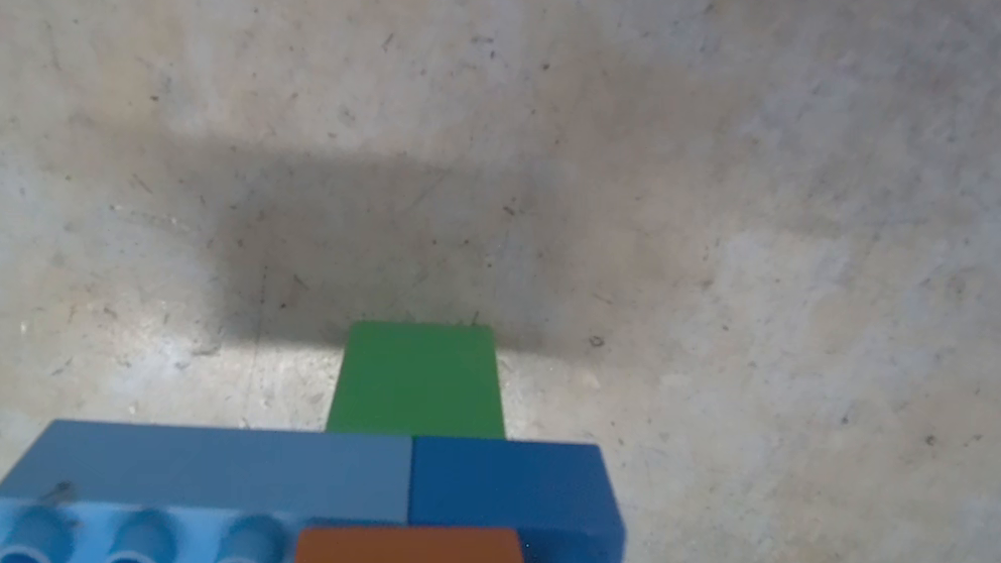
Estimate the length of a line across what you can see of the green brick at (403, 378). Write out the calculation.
Real span ≈ 3.2 cm
Edges: (339, 376), (499, 383)
Span in pixels = √((499 − 339)² + (383 − 376)²) = 160 px
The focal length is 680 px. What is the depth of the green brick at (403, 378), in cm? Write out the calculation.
Distance from the camera = focal length × real span ÷ span in pixels = 680 × 3.2 ÷ 160 = 13.6 cm
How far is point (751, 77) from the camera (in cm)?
13.2
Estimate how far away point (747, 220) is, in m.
0.142
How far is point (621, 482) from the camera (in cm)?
16.5
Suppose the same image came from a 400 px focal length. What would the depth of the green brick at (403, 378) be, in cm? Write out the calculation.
Distance from the camera = focal length × real span ÷ span in pixels = 400 × 3.2 ÷ 160 = 8.0 cm
